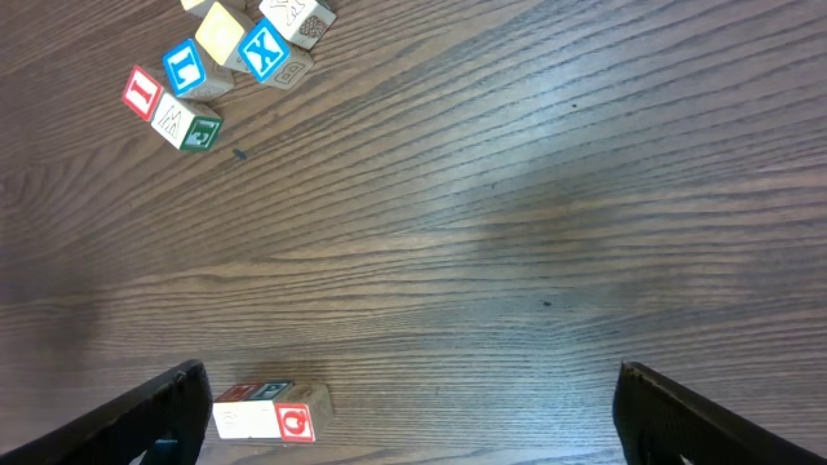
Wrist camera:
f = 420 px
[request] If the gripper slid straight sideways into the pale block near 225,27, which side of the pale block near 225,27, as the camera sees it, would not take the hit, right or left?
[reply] Left
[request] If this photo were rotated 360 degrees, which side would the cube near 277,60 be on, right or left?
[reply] Left
